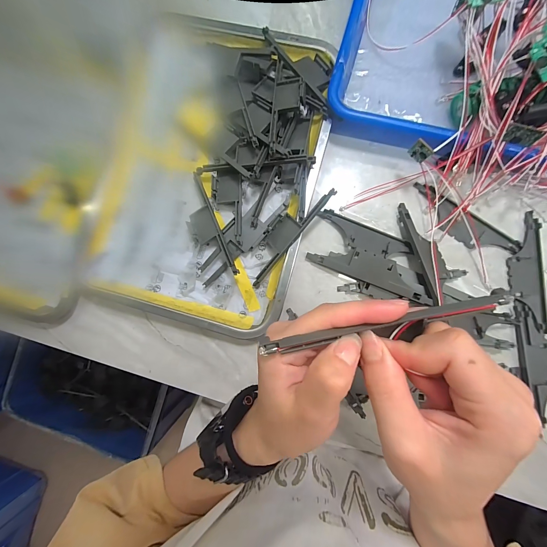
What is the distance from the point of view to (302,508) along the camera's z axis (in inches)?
7.77

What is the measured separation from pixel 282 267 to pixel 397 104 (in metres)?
0.223

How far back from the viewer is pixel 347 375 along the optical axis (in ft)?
0.415

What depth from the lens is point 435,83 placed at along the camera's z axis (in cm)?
29.1

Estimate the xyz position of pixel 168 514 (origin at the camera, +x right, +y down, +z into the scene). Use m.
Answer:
(-0.090, 0.206, 0.226)

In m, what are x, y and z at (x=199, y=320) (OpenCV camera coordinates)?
(-0.086, 0.055, 0.304)

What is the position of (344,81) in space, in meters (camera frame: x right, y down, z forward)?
(0.079, -0.213, 0.292)

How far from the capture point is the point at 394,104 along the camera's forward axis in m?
0.294

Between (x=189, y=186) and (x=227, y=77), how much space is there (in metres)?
0.132

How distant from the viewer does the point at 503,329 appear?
0.288m

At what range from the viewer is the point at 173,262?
0.325 m

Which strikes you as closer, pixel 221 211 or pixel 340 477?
pixel 340 477

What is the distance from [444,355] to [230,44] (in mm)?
399

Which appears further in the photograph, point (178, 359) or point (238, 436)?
point (178, 359)

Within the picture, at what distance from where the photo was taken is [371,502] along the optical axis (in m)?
0.225

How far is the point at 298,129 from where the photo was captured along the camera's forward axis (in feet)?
1.007

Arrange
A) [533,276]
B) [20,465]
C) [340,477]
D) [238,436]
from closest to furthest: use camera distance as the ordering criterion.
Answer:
[238,436], [340,477], [533,276], [20,465]

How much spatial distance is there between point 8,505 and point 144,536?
4.423ft

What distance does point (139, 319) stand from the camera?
33.2 centimetres

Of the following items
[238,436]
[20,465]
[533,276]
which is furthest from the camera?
[20,465]

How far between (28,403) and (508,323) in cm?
121.3

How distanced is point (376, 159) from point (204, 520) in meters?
0.381

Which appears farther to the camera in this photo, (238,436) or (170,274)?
(170,274)
